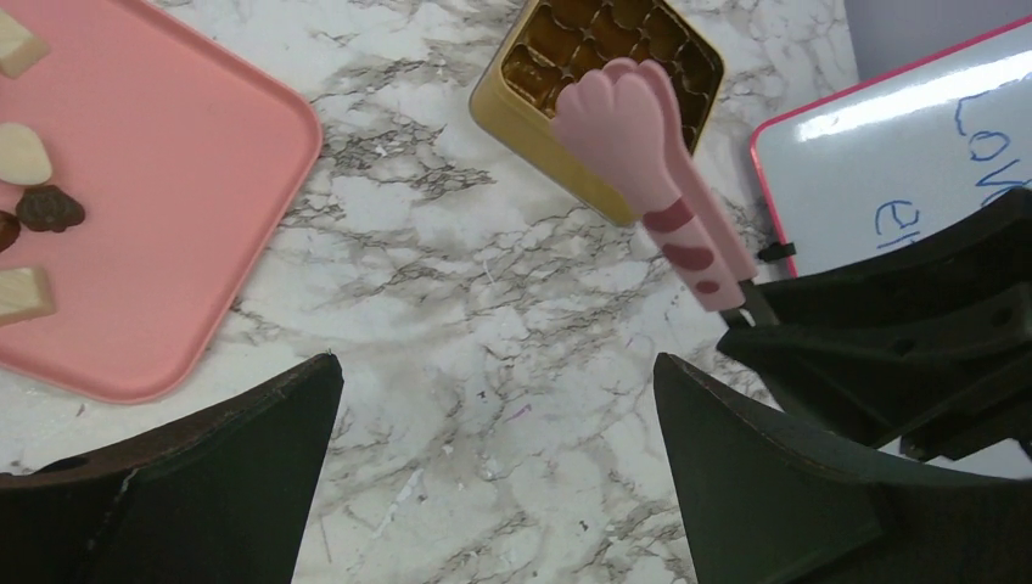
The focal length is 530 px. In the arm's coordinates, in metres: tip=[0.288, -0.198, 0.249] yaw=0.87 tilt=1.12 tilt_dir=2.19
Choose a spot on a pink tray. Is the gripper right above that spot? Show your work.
Pink tray: pixel (184, 140)
Spot straight below the gripper: (348, 384)
Offset right in the image ≈ -0.109 m
Offset up in the image ≈ 0.149 m
Image right, in the arm's axes = (cos(yaw), sin(yaw)) = (cos(0.87), sin(0.87)) = (0.645, 0.764)
Image up, in the arm's axes = (-sin(yaw), cos(yaw)) = (-0.764, 0.645)
Move = offset right × image right + offset up × image up = -0.109 × (0.645, 0.764) + 0.149 × (-0.764, 0.645) = (-0.184, 0.013) m
Target = tip + move = (0.288, -0.198) + (-0.184, 0.013) = (0.104, -0.185) m
Length of the move = √((-0.184)² + 0.013²) = 0.184 m
Lined up (within 0.02 m)? 0.184 ≥ 0.02, so no
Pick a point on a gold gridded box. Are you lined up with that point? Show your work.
Gold gridded box: pixel (571, 33)
Spot straight below the gripper: (348, 384)
Offset right in the image ≈ 0.147 m
Offset up in the image ≈ 0.276 m
Image right, in the arm's axes = (cos(yaw), sin(yaw)) = (cos(0.87), sin(0.87)) = (0.645, 0.764)
Image up, in the arm's axes = (-sin(yaw), cos(yaw)) = (-0.764, 0.645)
Move = offset right × image right + offset up × image up = 0.147 × (0.645, 0.764) + 0.276 × (-0.764, 0.645) = (-0.116, 0.290) m
Target = tip + move = (0.288, -0.198) + (-0.116, 0.290) = (0.172, 0.092) m
Length of the move = √((-0.116)² + 0.290²) = 0.312 m
Lined up (within 0.02 m)? 0.312 ≥ 0.02, so no
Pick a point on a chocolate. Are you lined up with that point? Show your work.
Chocolate: pixel (48, 209)
Spot straight below the gripper: (348, 384)
Offset right in the image ≈ -0.165 m
Offset up in the image ≈ 0.091 m
Image right, in the arm's axes = (cos(yaw), sin(yaw)) = (cos(0.87), sin(0.87)) = (0.645, 0.764)
Image up, in the arm's axes = (-sin(yaw), cos(yaw)) = (-0.764, 0.645)
Move = offset right × image right + offset up × image up = -0.165 × (0.645, 0.764) + 0.091 × (-0.764, 0.645) = (-0.176, -0.067) m
Target = tip + move = (0.288, -0.198) + (-0.176, -0.067) = (0.112, -0.265) m
Length of the move = √((-0.176)² + (-0.067)²) = 0.188 m
Lined up (within 0.02 m)? 0.188 ≥ 0.02, so no
